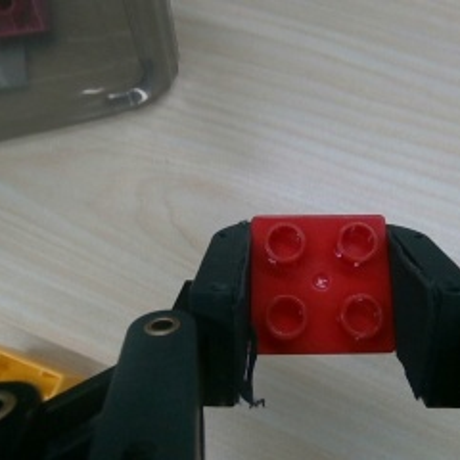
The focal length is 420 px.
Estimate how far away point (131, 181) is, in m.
0.18
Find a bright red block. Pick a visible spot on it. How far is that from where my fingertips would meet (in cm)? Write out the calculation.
Where the fingertips would meet: at (313, 254), depth ≈ 11.2 cm
Bright red block: at (319, 253), depth ≈ 9.5 cm
Ahead = object depth - fingertip depth = 9.5 - 11.2 = -1.7 cm
Right of the fingertips ≈ 0.0 cm
Down from the fingertips ≈ -0.1 cm
Distance = √(ahead² + right² + down²) = √((-1.7)² + 0.0² + (-0.1)²) = 1.7 cm
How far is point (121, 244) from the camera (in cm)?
17.3
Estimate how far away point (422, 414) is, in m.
0.15
